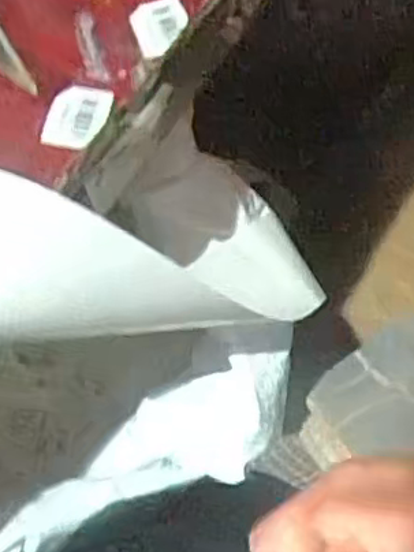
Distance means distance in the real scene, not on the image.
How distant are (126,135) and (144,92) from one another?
0.076ft

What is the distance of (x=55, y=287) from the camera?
1.239 feet

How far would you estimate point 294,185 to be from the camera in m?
1.096

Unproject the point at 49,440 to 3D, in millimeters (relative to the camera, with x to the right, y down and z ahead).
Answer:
(-117, 124, 594)

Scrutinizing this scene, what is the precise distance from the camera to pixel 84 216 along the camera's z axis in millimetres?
370

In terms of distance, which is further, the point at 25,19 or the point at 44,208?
the point at 25,19

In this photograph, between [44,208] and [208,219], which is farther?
[208,219]

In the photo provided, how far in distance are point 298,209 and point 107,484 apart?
0.709m

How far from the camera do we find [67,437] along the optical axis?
1.962 feet

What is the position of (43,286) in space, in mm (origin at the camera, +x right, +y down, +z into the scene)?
(-77, 5, 376)

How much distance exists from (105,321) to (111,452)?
17.7 cm

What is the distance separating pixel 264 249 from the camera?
52.9 centimetres

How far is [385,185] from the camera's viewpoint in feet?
3.468

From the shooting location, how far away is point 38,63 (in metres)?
0.396

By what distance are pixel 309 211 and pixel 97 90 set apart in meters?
0.761

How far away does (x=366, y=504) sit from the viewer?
0.279m

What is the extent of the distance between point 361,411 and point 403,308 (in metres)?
0.516

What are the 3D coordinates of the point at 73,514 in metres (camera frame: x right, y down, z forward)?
(-0.078, 0.140, 0.462)

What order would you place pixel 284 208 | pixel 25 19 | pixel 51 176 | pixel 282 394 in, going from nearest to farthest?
pixel 51 176, pixel 25 19, pixel 282 394, pixel 284 208

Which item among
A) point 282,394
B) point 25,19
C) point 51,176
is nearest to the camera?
point 51,176

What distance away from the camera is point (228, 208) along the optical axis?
53.0 centimetres

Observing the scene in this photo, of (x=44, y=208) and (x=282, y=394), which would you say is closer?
(x=44, y=208)

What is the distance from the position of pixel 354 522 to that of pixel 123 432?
0.282m
